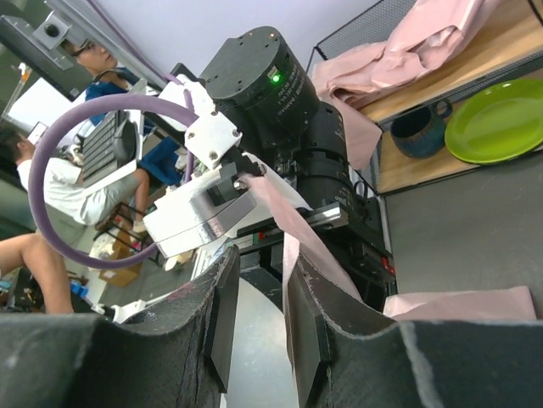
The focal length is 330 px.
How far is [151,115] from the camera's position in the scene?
46.3cm

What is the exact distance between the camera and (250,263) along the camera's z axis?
184mm

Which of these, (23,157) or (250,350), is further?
(23,157)

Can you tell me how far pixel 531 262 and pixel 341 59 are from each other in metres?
0.39

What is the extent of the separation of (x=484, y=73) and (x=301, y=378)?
0.43m

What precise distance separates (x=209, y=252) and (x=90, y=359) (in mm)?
904

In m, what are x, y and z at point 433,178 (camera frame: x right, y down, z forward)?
(0.270, -0.048, 0.549)

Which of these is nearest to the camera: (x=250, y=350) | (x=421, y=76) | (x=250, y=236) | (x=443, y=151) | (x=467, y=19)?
(x=250, y=236)

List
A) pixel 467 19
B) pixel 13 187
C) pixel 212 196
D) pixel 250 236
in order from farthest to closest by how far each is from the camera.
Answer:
pixel 13 187 → pixel 467 19 → pixel 250 236 → pixel 212 196

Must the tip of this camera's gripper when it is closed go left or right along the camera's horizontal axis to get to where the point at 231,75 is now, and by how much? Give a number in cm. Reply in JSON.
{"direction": "left", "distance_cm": 2.0}

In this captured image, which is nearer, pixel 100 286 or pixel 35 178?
pixel 35 178

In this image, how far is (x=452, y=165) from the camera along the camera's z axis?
1.740 ft

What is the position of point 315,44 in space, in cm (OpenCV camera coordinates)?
(8.2, -30.4, 62.1)

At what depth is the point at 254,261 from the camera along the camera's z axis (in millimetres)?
183

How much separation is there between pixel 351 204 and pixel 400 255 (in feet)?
1.16

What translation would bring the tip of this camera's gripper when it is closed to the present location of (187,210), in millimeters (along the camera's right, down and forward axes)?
(-32, -19, -8)

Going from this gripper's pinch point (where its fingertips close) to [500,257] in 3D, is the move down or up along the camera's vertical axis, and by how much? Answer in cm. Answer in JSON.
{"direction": "down", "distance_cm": 4.5}

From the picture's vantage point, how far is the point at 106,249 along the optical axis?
136.04 inches

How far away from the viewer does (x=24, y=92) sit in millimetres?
2966

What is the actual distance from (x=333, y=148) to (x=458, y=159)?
373 mm

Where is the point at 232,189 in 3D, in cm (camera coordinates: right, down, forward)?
(-1.6, -0.7, 14.0)

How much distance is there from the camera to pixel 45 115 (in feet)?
10.19

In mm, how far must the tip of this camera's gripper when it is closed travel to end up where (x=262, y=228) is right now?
40

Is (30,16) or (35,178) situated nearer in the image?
(35,178)

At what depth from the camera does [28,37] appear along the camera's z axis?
58.6 centimetres

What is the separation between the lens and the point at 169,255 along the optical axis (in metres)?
0.16

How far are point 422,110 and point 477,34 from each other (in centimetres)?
14.6
